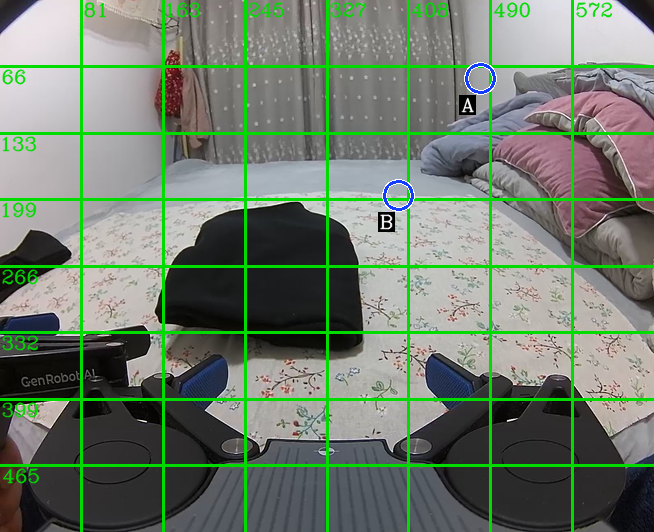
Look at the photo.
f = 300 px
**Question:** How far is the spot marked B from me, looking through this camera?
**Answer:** 0.73 m

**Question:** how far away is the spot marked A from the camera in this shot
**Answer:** 1.64 m

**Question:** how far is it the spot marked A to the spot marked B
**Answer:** 1.81 m

